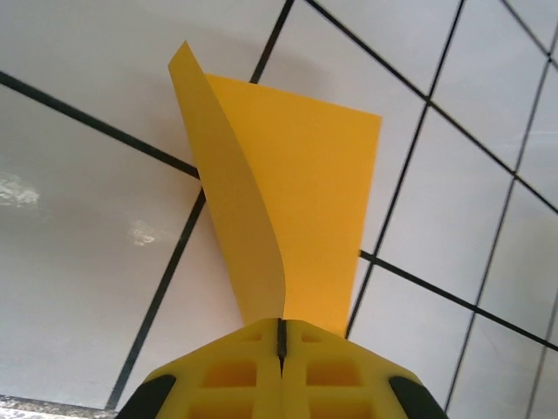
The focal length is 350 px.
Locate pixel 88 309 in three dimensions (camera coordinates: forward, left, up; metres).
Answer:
(0.128, 0.071, -0.037)

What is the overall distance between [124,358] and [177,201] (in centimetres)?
6.5

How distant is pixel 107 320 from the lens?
131 mm

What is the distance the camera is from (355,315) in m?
0.185

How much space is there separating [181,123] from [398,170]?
4.76 inches

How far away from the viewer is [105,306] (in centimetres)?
13.0

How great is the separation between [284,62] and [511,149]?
0.185m

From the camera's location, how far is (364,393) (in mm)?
59

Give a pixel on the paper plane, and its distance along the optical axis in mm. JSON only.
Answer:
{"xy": [305, 192], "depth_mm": 128}

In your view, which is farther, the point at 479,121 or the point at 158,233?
the point at 479,121

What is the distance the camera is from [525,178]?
252 mm

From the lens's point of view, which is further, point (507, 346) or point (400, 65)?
point (507, 346)

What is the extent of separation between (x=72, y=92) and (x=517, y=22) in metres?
0.285

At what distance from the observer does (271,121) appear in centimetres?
12.1

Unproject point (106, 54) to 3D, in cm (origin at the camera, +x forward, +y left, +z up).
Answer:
(12.8, 6.4, 5.9)

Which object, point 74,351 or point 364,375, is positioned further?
point 74,351

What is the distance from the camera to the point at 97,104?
127 millimetres

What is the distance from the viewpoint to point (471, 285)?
0.228 m
